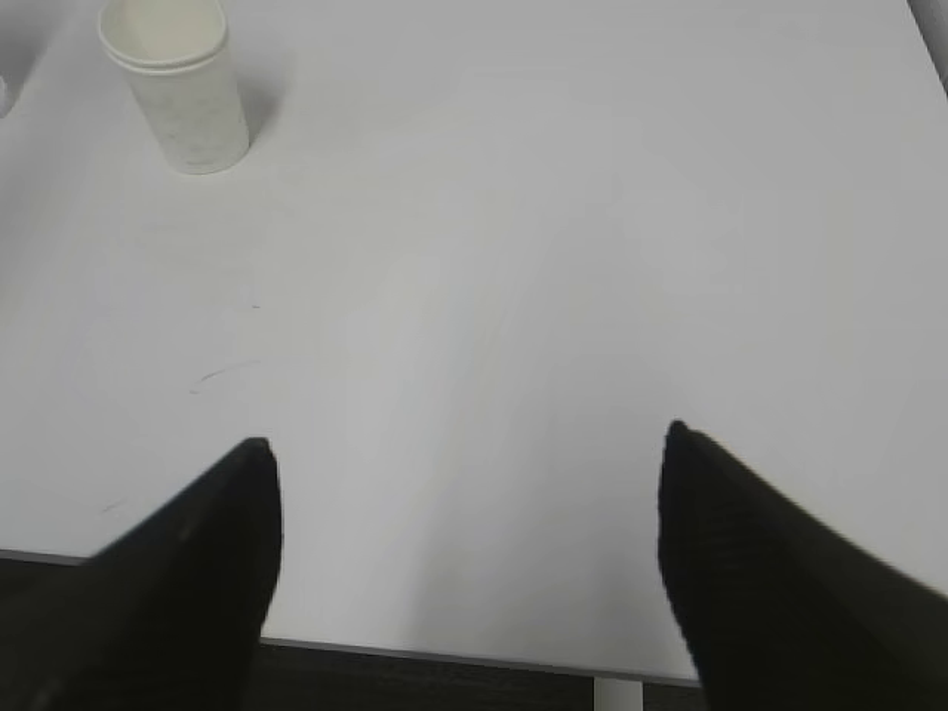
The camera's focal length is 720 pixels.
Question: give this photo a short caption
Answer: pale cup on a white table

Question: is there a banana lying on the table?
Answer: no, there isn't

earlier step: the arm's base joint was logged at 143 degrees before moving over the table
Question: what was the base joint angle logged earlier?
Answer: the base joint was logged at 143 degrees.

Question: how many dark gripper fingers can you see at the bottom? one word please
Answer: two

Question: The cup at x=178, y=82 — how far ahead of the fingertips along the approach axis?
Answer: Approximately 0.308 m

